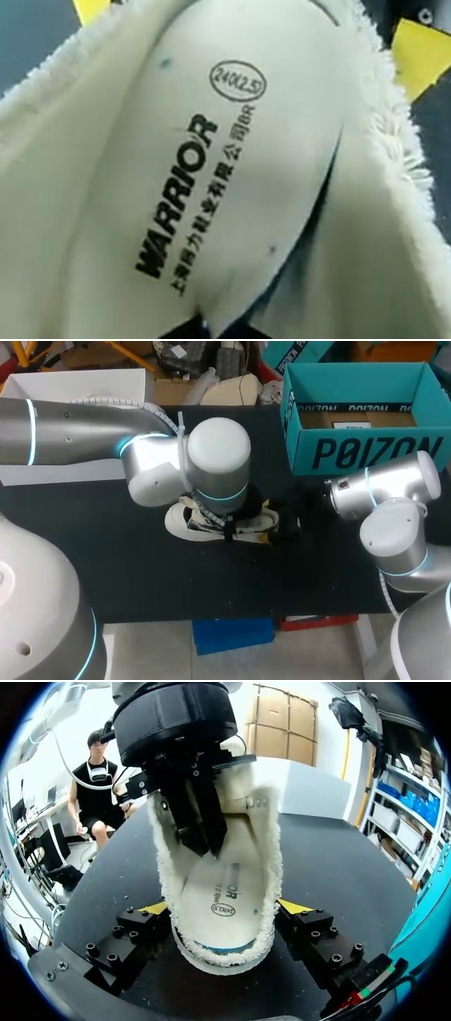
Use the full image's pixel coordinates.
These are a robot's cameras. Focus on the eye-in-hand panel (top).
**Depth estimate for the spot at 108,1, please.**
around 3.6 inches

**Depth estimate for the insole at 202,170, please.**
around 3.9 inches

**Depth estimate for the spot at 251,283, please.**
around 3.7 inches

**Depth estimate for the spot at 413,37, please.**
around 2.9 inches

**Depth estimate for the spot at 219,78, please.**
around 3.9 inches

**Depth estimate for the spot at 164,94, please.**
around 4.0 inches

